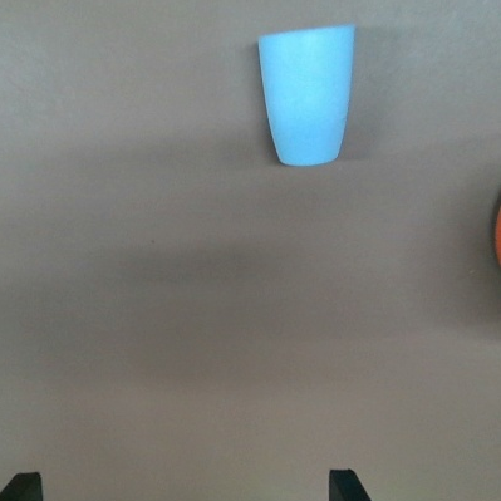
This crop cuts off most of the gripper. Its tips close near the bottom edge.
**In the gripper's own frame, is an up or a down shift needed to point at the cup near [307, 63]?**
up

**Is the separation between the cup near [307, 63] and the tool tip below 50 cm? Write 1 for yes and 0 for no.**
1

